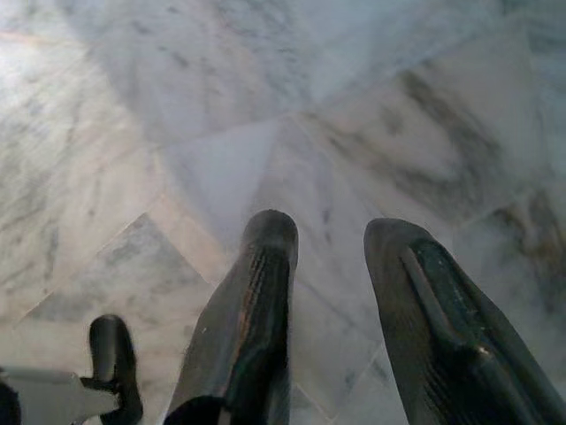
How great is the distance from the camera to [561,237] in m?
0.663

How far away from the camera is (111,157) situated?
26.33 inches

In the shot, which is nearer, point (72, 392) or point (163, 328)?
point (72, 392)

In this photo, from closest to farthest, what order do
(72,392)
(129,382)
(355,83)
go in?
(72,392) → (129,382) → (355,83)

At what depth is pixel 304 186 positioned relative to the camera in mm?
657

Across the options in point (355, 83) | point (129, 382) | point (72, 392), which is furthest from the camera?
point (355, 83)

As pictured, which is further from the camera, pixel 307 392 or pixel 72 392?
pixel 307 392

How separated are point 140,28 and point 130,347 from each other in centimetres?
60.5

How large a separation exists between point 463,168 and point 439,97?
15.1 cm

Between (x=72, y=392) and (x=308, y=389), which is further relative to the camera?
(x=308, y=389)

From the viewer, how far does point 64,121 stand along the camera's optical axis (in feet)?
2.232

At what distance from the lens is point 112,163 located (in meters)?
0.667

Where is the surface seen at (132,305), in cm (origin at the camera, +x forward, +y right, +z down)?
(63.6, -26.9, 17.3)

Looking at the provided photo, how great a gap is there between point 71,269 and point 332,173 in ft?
1.660

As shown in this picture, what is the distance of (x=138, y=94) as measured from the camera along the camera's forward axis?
68.5 centimetres

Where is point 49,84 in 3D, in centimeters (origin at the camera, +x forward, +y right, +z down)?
(69.2, -45.5, -24.1)

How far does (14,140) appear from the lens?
2.224 ft

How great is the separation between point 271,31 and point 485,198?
20.56 inches

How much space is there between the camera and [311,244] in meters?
0.644

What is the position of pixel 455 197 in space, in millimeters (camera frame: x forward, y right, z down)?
(665, 320, -20)

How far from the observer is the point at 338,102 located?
2.232 feet

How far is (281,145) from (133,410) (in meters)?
0.522

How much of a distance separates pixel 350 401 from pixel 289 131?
0.491 metres
